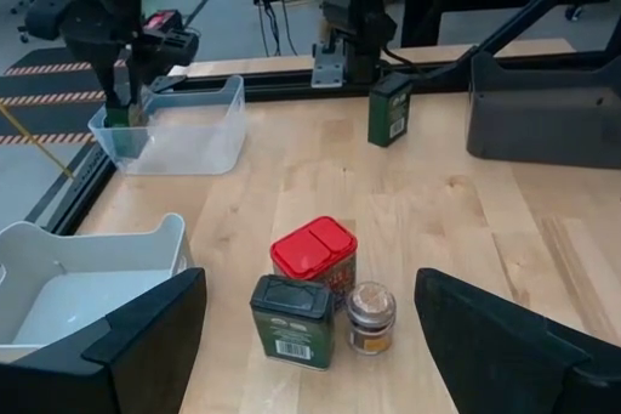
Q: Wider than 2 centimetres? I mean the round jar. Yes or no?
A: yes
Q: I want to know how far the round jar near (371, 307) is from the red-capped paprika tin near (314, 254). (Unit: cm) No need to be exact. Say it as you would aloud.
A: six centimetres
